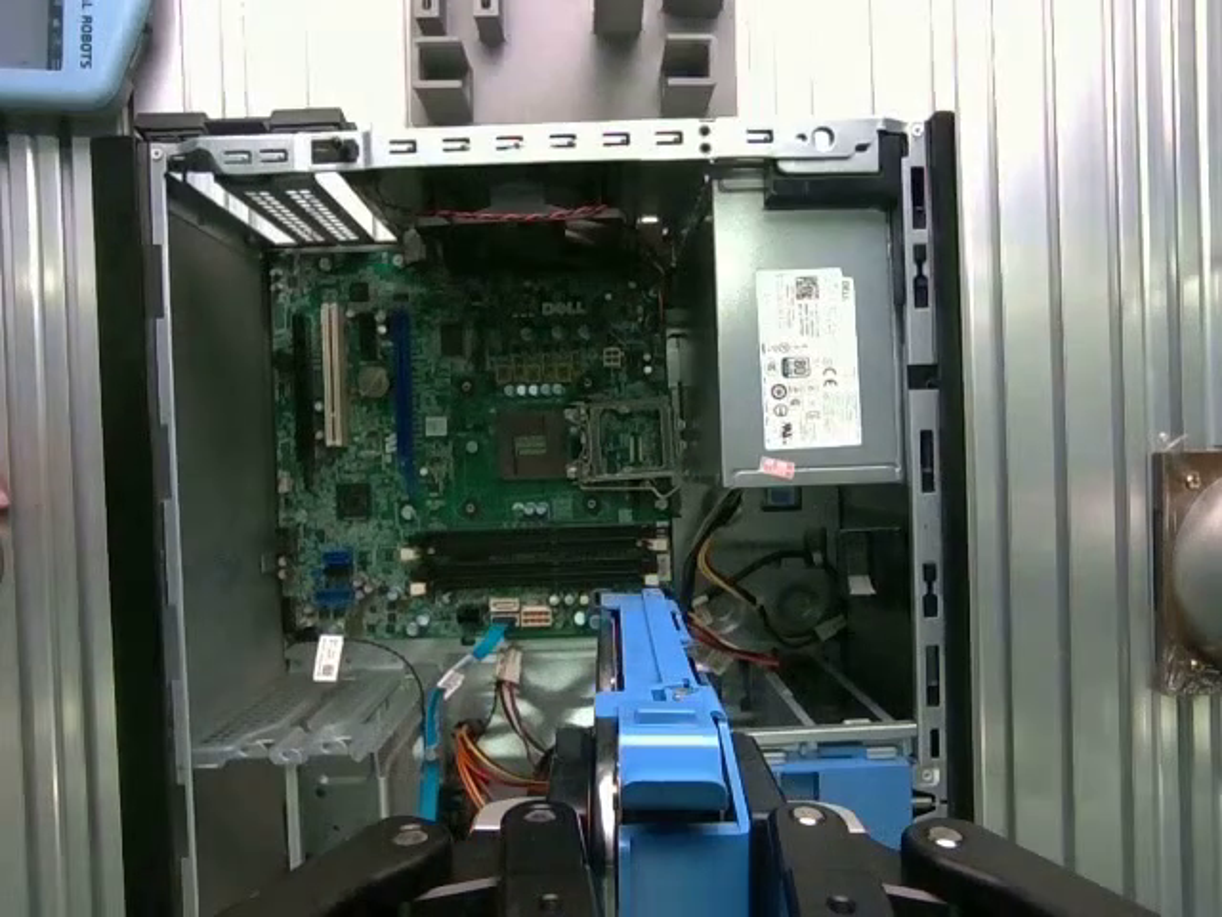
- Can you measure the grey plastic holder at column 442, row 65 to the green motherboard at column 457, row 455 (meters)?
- 0.235 m
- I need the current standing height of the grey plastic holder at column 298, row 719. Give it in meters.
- 0.158 m
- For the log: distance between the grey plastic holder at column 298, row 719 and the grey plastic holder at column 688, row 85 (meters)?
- 0.410 m
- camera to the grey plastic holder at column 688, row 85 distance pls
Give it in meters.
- 0.441 m
